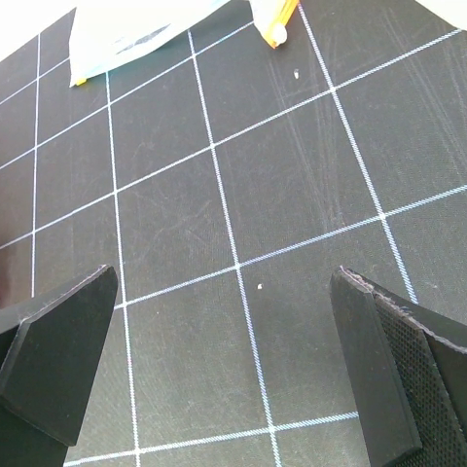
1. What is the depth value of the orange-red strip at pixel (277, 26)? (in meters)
0.310m
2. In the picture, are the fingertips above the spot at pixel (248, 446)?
yes
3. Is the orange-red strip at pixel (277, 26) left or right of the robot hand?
right
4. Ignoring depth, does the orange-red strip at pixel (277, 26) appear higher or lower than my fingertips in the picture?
higher
